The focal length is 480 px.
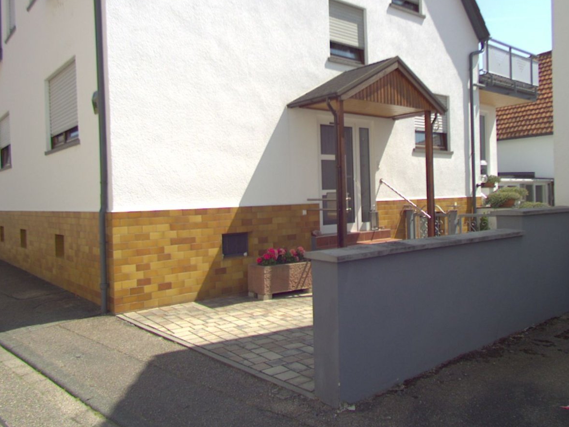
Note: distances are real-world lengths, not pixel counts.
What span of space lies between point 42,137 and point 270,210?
186 inches

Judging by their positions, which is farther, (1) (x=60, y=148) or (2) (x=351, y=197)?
(1) (x=60, y=148)

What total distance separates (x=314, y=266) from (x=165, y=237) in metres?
2.33

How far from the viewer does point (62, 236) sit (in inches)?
338

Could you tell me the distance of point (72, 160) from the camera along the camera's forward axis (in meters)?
7.64

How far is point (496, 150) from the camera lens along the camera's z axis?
1450 cm

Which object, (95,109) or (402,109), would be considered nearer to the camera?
(95,109)

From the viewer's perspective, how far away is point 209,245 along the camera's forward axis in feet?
23.4

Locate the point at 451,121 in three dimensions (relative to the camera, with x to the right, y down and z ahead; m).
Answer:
(3.84, -2.06, 10.94)

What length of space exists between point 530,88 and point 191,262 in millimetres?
11240

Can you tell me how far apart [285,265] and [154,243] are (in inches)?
75.6

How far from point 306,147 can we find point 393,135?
2341mm

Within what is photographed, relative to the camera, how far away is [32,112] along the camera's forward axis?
971 cm

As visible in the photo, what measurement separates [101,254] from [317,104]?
425 cm

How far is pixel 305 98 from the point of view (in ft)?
26.0

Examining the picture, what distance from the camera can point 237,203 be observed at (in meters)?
7.42

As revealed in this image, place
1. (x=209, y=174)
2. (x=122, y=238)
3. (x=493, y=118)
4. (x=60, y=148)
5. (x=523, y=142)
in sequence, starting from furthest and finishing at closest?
1. (x=523, y=142)
2. (x=493, y=118)
3. (x=60, y=148)
4. (x=209, y=174)
5. (x=122, y=238)

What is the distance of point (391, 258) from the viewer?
8520mm

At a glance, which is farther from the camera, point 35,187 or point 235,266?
point 35,187

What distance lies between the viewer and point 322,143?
8.66 metres

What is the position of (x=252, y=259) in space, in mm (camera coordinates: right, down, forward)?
(-490, 695, 7600)

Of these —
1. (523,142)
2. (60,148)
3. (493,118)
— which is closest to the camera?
(60,148)

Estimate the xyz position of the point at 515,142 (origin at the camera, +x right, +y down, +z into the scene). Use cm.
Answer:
(1055, -312, 2169)
